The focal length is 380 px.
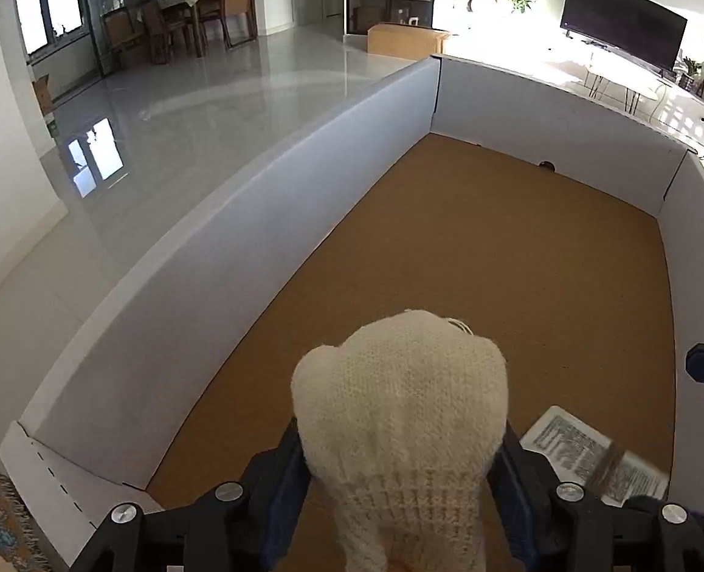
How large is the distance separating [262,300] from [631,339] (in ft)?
0.858

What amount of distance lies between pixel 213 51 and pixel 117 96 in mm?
1119

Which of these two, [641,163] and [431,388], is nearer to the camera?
[431,388]

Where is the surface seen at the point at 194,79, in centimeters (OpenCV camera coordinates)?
(-134.7, -173.6, 259.0)

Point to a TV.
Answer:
[623,24]

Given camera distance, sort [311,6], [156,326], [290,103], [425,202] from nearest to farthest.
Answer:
[156,326] < [425,202] < [290,103] < [311,6]

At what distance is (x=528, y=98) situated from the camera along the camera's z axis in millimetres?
322

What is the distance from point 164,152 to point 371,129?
1833 millimetres

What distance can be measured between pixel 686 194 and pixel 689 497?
27.6cm

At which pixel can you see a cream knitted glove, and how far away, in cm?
(404, 424), 8.2 cm

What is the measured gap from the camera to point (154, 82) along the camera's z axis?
108.17 inches

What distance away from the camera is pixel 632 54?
170.8 centimetres

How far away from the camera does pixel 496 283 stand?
25.3 centimetres

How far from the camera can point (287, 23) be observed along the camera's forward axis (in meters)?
3.526

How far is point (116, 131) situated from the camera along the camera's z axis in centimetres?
205.4

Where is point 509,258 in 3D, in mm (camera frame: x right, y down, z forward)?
(120, -23, 270)

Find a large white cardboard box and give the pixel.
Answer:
(307,158)

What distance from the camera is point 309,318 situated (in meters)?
0.239

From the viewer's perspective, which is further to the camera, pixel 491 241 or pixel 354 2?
pixel 354 2

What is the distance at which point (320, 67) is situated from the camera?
2.393 m
